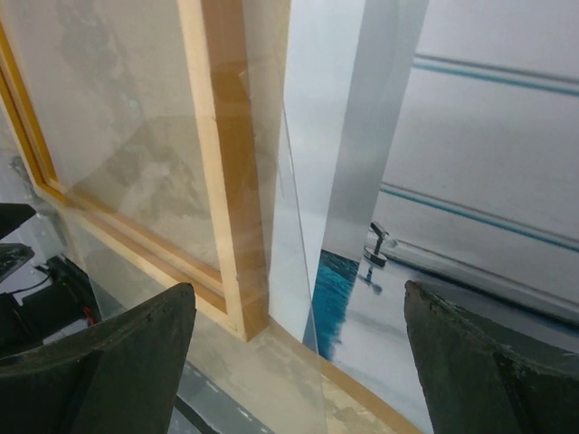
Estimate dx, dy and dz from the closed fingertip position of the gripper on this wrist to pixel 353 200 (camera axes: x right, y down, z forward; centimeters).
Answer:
(2.2, -3.5, 0.6)

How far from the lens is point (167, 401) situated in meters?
0.12

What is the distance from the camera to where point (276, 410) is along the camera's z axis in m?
0.29

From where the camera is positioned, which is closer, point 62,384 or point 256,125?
point 62,384

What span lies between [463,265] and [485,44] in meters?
0.07

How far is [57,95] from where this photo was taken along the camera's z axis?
0.32 m

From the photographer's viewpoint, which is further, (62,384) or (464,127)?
(464,127)

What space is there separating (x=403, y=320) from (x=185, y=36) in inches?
5.64

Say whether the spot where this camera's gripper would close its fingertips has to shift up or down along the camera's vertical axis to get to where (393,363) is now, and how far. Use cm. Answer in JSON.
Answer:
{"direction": "down", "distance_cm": 3.8}

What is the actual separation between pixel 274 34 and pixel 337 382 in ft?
0.57

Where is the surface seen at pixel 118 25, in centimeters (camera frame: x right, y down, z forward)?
(-9.5, -10.6, 22.1)

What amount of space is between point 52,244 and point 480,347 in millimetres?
528

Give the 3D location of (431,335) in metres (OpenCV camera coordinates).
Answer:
(0.043, 0.036, 0.116)

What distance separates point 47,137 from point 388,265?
0.37 m

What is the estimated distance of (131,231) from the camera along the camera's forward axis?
321mm

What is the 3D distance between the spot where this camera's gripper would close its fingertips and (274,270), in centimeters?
6.4

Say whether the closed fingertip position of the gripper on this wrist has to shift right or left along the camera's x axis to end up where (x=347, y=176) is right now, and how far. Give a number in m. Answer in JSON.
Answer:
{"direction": "right", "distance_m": 0.019}

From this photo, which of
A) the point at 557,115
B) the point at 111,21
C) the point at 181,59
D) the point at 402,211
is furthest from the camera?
the point at 111,21

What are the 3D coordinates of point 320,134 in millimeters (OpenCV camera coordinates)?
(12, -32, 153)

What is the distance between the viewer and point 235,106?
0.17m

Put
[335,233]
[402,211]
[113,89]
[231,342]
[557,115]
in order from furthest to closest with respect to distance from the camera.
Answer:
[231,342] → [113,89] → [335,233] → [402,211] → [557,115]

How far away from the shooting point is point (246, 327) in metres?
0.22

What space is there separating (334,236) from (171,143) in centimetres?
12.2

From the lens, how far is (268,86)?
162 millimetres

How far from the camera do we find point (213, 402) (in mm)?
379

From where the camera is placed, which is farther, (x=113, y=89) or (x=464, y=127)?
(x=113, y=89)

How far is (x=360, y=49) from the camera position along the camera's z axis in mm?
127
